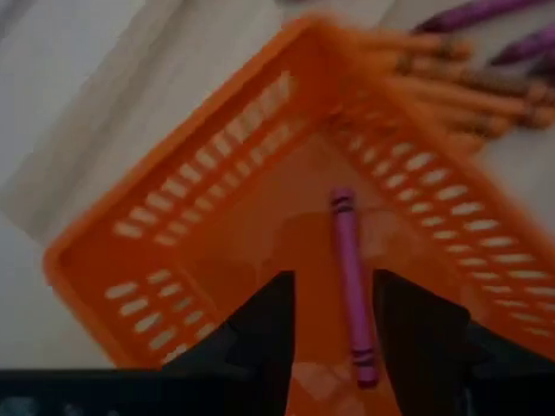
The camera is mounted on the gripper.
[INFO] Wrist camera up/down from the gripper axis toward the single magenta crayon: down
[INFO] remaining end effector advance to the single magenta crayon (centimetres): 4.3
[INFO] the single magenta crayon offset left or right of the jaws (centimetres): right: 1.1
